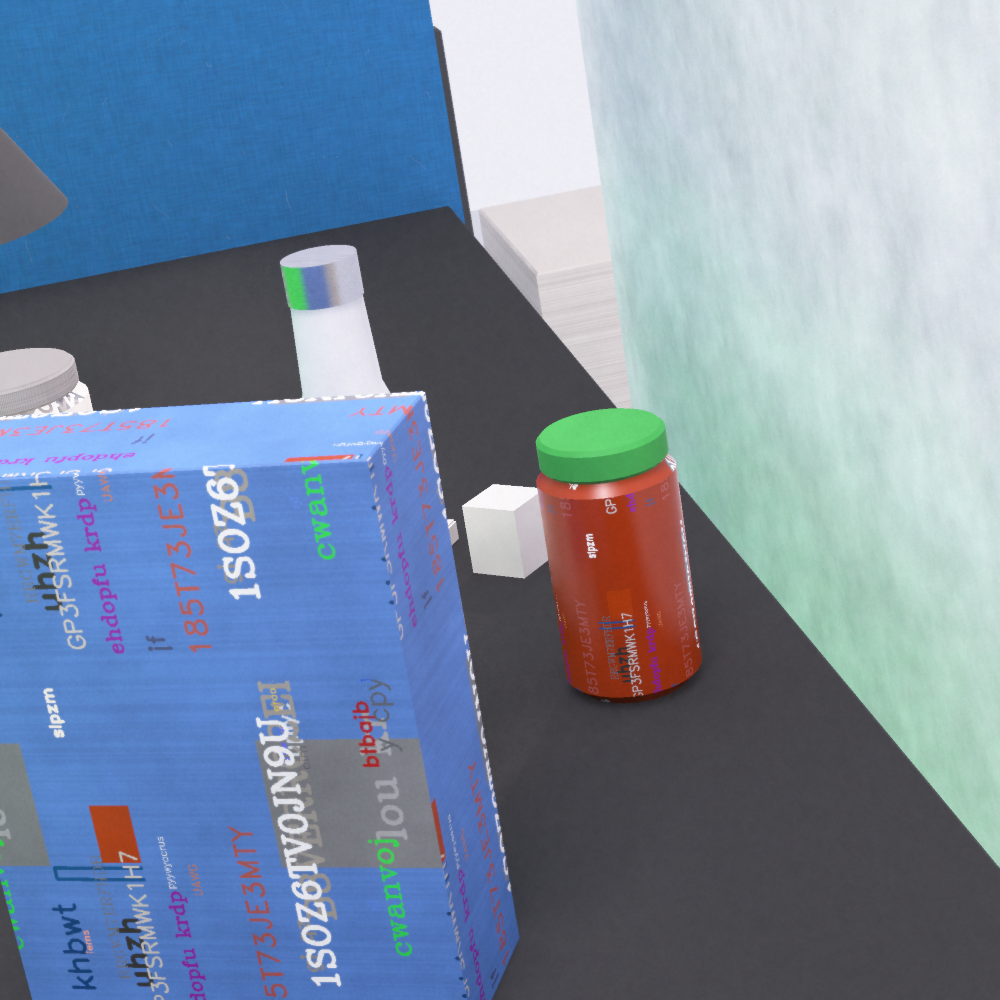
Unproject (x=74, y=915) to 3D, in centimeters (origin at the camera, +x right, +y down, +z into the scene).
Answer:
(-15.0, 14.7, 79.9)

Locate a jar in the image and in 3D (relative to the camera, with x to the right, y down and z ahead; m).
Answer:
[617,555], at (0.050, 0.024, 0.964)

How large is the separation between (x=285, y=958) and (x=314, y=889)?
0.032m

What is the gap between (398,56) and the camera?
1.875m

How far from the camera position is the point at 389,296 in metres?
1.683

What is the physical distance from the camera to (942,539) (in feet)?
4.098

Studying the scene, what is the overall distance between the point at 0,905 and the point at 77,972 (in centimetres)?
11.6

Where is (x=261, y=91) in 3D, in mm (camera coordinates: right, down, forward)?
(-196, -336, 1862)

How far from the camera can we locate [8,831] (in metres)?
0.792

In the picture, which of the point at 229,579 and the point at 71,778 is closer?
the point at 229,579

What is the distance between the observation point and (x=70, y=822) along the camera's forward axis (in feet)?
2.571

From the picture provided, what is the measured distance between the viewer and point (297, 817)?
2.487 ft

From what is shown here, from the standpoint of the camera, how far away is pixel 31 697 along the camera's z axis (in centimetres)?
76.7

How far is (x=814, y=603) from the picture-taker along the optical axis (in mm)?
1550

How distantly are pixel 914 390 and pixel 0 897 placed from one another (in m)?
0.582

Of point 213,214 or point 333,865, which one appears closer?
point 333,865

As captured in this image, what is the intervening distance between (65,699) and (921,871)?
31.7 centimetres

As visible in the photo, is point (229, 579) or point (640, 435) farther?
point (640, 435)
